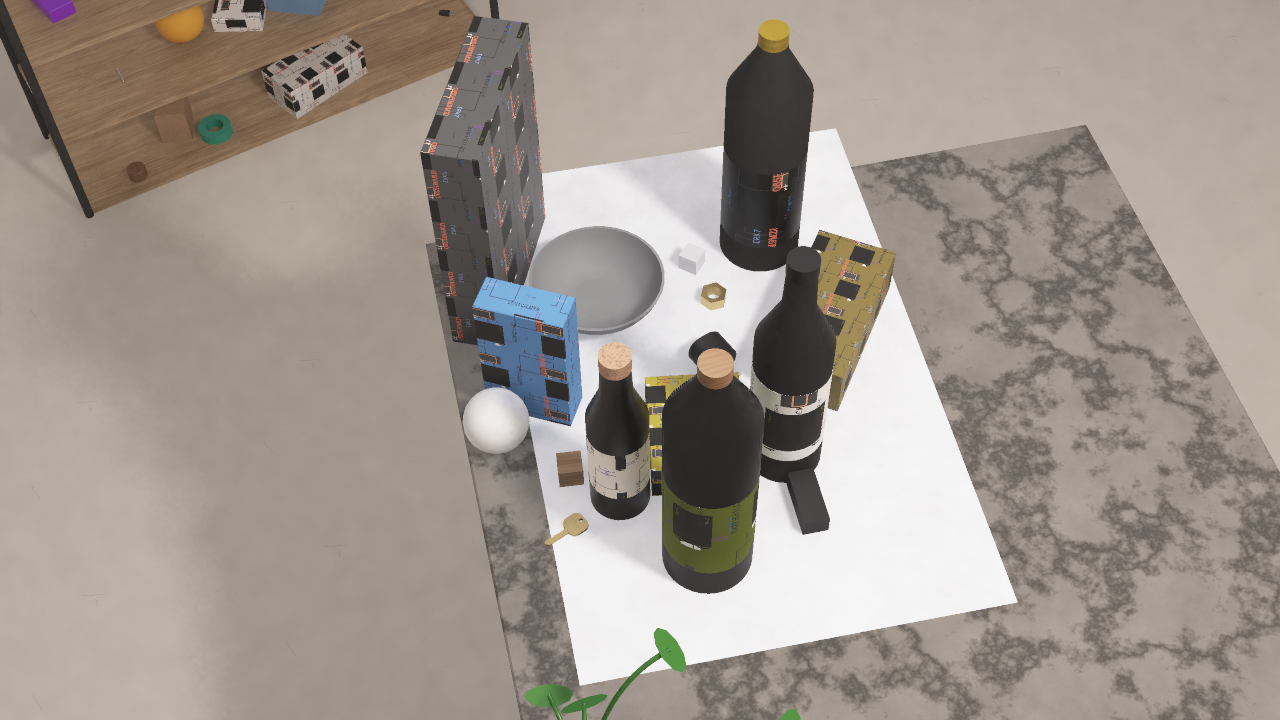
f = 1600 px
### Is it the case that the bottle located at (618, 438) lies farther from the camera than the point at (277, 111)? Return JSON.
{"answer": false}

### Of the box located at (485, 168) and the point at (15, 129), which has the smaller depth? Return JSON.
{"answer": "box located at (485, 168)"}

### Need to know the nearer one: the nut located at (713, 291) or the point at (139, 83). Return JSON.
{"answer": "nut located at (713, 291)"}

### The nut located at (713, 291) and the bottle located at (618, 438): distance (metres)? Return JSON.
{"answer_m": 0.33}

